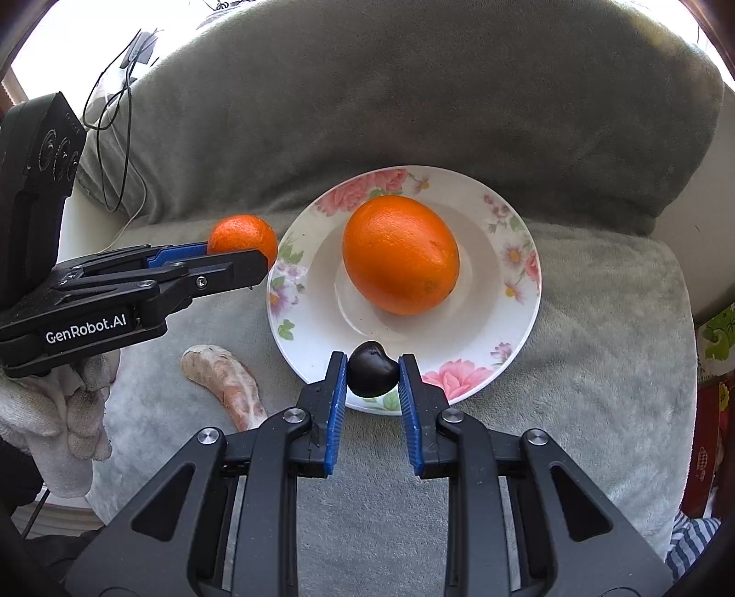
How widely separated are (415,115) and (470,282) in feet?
0.407

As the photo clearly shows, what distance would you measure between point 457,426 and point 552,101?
195 millimetres

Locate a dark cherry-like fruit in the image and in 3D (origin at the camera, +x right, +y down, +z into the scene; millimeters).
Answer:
[372,374], at (2, 35, 113)

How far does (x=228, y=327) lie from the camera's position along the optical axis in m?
0.218

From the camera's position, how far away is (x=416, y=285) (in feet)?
0.471

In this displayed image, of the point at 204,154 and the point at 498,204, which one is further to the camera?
the point at 204,154

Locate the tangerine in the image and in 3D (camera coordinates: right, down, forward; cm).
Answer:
[241, 237], at (-6.6, -2.7, 13.5)

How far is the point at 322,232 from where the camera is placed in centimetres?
21.2

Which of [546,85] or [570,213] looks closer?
[546,85]

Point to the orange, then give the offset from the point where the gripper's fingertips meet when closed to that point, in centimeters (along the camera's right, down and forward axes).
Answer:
(401, 261), offset (1.5, -5.1, 1.4)

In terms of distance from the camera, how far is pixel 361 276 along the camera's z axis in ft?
0.520

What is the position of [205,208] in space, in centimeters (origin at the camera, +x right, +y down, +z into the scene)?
(-21.9, -10.9, 32.4)

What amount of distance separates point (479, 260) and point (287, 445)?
16.3 cm

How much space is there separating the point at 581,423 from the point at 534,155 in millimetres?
188

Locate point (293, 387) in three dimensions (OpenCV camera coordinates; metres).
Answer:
(-0.052, 0.068, 0.183)

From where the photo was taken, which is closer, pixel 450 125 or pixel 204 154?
pixel 450 125

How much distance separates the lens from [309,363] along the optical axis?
16.1 cm

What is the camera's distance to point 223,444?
6.4cm

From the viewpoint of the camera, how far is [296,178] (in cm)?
25.5

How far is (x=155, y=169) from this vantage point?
0.271 metres
